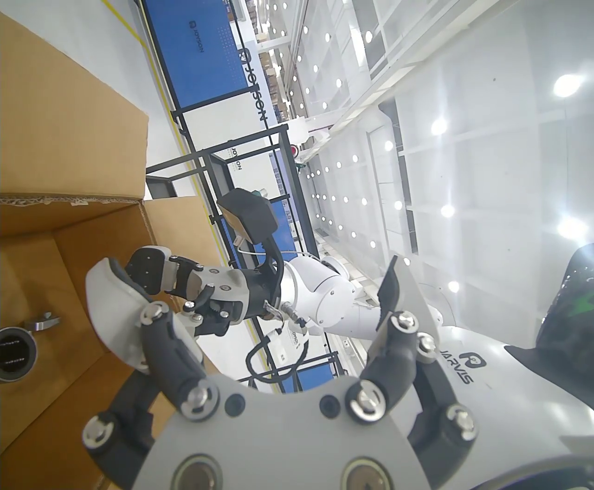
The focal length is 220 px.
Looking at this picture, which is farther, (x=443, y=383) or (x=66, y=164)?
(x=66, y=164)

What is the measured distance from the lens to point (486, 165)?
11.466 feet

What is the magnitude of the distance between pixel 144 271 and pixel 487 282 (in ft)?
17.62

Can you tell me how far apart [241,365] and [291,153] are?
8.098ft

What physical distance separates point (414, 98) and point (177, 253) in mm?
5670

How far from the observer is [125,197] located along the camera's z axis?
0.28m

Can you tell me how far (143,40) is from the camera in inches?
88.57

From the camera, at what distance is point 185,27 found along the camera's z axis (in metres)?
2.35

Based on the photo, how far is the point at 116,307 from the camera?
7.7 centimetres

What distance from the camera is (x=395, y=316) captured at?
0.08m

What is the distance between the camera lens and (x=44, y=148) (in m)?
0.16

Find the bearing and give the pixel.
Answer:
(14, 352)

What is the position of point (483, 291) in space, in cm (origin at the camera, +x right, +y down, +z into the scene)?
(373.3, 79.0, 397.0)

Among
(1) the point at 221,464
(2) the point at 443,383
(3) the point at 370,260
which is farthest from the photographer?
(3) the point at 370,260

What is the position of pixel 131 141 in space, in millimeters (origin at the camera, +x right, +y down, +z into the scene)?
(-196, -138, 276)

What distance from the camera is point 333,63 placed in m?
4.64

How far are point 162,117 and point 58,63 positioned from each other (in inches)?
107.56

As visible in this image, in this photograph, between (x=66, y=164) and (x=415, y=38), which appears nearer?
(x=66, y=164)
